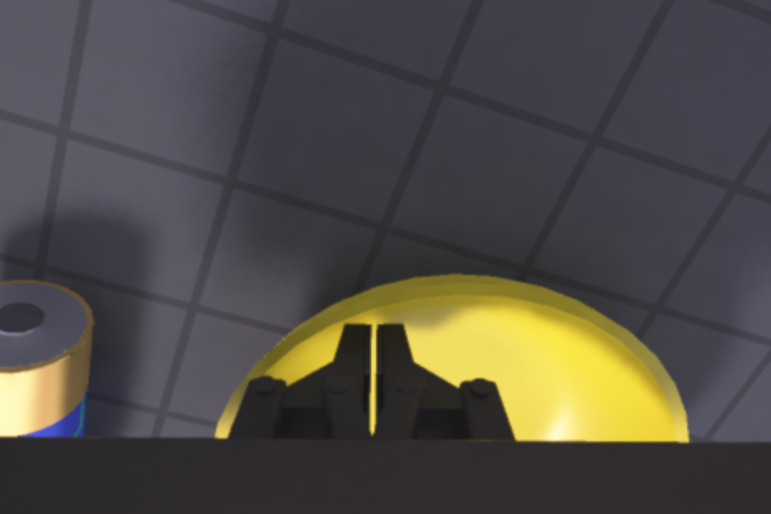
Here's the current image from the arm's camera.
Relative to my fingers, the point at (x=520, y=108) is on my right.
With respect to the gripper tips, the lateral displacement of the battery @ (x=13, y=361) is 8 centimetres to the left.
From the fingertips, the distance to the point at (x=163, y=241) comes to 6 centimetres.
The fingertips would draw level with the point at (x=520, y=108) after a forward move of 2 centimetres.
